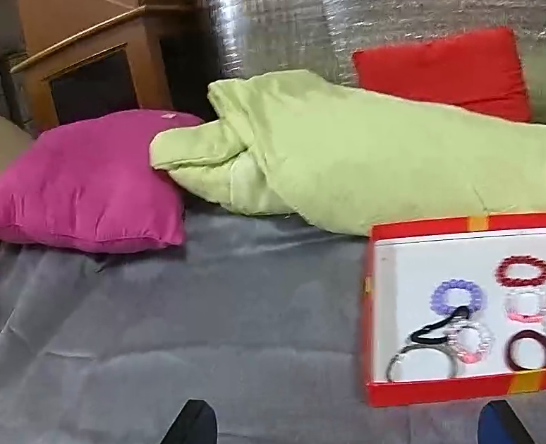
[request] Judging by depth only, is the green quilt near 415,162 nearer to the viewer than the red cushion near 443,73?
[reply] yep
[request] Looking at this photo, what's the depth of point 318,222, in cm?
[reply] 58.5 centimeters
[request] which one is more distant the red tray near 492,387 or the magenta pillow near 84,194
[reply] the magenta pillow
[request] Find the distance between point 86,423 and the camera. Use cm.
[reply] 39.1 centimeters
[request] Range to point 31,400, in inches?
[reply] 17.5 inches
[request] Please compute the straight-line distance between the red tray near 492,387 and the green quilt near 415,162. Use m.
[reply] 0.315 meters
